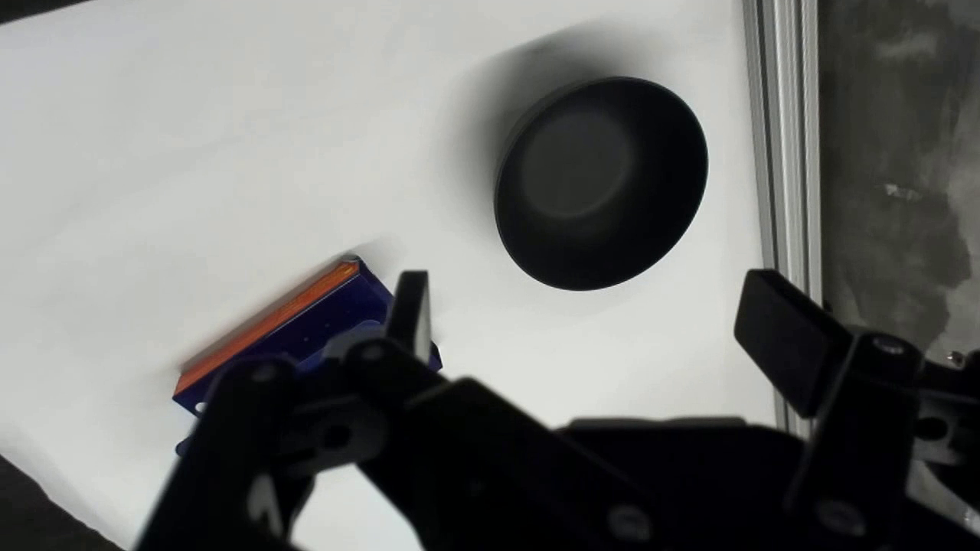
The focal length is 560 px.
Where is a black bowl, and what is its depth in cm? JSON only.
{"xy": [600, 184], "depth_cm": 45.7}
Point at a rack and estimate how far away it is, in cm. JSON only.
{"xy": [337, 307], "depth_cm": 43.3}
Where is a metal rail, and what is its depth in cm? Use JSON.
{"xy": [793, 191], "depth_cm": 47.2}
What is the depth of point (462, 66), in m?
0.402
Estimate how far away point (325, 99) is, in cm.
39.4
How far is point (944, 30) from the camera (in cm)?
33.8
